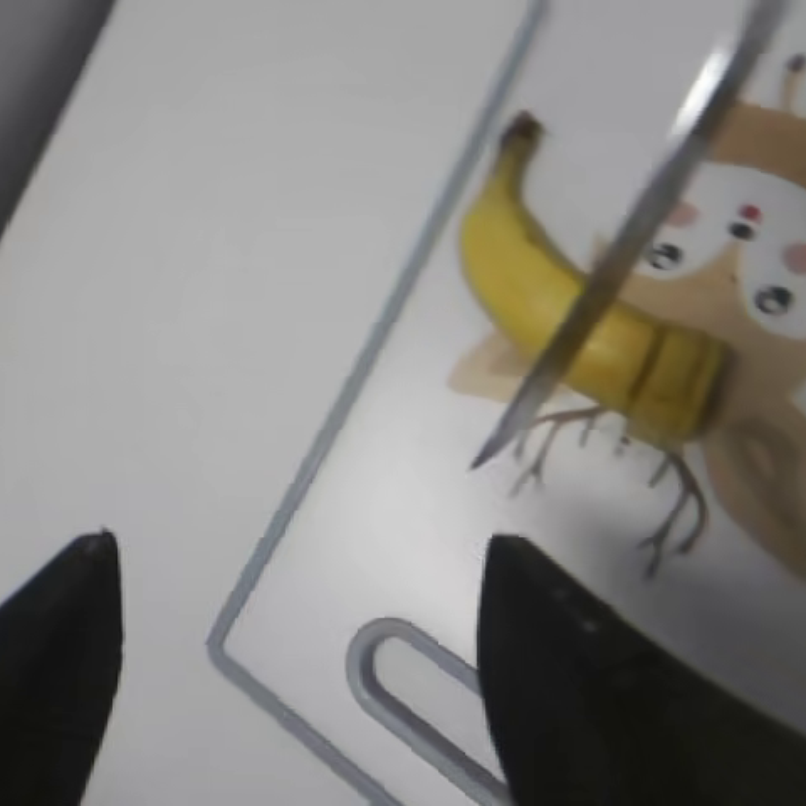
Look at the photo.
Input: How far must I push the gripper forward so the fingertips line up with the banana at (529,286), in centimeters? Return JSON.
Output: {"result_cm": 18.3}
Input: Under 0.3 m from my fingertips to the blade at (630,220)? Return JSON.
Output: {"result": true}
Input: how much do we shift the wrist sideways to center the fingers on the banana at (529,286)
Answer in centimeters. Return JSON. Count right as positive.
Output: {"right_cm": 8.4}
